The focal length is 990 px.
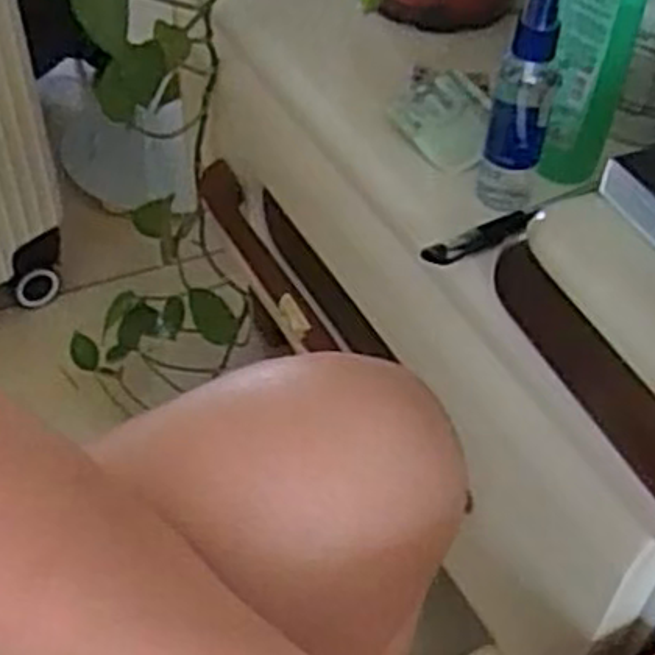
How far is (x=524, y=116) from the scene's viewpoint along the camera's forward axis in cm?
53.9

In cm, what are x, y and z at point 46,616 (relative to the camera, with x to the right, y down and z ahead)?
(-7.9, 8.2, 27.5)

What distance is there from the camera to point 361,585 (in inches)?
13.78

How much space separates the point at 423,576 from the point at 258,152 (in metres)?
0.496

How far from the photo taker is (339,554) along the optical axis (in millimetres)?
340

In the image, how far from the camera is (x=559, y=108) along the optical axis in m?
0.568

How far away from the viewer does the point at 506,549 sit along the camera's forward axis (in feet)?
1.937

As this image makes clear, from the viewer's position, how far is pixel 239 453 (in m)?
0.344

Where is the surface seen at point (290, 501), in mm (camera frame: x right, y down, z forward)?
(-12, 60, 335)

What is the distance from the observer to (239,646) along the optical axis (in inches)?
11.27

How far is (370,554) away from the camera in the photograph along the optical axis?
0.344 meters

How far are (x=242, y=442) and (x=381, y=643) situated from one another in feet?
0.342

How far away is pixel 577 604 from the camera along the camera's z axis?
1.700 feet

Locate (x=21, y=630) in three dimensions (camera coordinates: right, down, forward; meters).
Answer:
(-0.087, 0.086, 0.276)
